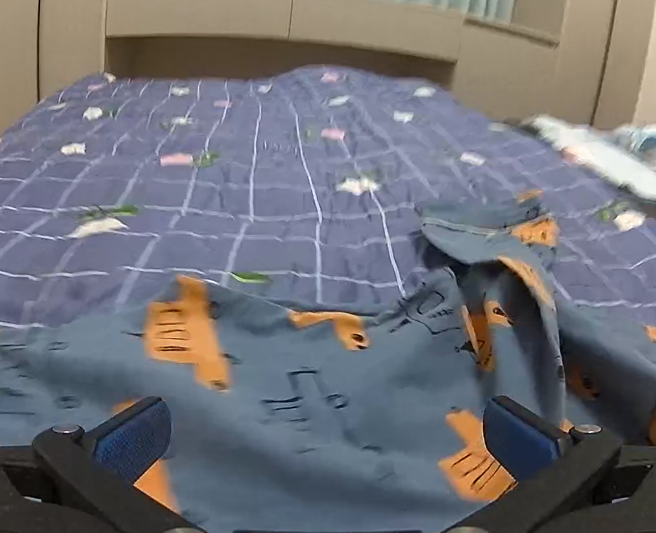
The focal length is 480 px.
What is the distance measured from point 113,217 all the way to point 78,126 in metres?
0.42

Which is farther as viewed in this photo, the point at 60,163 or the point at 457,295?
the point at 60,163

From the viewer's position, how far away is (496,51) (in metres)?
1.77

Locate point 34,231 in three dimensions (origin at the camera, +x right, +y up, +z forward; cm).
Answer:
(-26.3, 3.3, 37.7)

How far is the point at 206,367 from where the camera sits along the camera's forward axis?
0.25m

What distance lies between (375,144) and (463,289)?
0.45 m

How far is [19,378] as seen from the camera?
0.21 m

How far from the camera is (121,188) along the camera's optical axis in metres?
0.48

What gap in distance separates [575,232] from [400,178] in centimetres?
21.5

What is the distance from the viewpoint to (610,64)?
183.9 centimetres

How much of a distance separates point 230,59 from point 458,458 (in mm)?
1858

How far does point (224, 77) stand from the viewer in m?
1.81

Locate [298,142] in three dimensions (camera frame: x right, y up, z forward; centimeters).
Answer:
(-4.5, 18.6, 71.3)

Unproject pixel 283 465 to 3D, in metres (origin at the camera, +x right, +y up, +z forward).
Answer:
(-0.019, -0.087, 0.200)

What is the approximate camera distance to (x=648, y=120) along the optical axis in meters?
1.89

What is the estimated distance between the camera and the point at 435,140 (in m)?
0.77

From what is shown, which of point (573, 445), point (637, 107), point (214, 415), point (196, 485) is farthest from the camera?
point (637, 107)

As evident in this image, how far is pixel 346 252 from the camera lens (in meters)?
0.41

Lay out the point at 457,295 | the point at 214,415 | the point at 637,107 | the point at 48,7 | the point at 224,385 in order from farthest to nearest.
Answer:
the point at 637,107 → the point at 48,7 → the point at 457,295 → the point at 224,385 → the point at 214,415

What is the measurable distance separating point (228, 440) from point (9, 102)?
6.411ft

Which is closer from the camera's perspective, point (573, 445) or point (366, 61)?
point (573, 445)

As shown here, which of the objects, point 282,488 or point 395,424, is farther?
point 395,424

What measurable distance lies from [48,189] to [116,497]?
0.49 m
